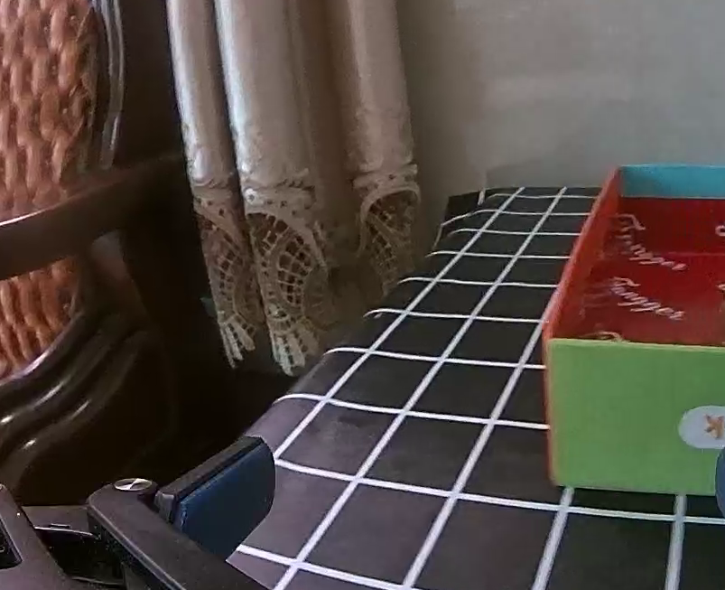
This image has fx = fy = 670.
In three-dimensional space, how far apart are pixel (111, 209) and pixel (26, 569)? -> 57.4 cm
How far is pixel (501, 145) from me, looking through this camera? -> 63.5 cm
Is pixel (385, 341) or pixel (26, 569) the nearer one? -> pixel (26, 569)
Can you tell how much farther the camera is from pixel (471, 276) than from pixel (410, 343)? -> 7.0 cm
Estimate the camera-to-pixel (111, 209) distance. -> 60.1 cm
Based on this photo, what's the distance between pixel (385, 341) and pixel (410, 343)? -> 1.3 cm
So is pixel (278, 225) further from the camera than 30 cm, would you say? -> yes
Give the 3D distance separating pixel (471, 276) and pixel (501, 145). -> 26.4 cm
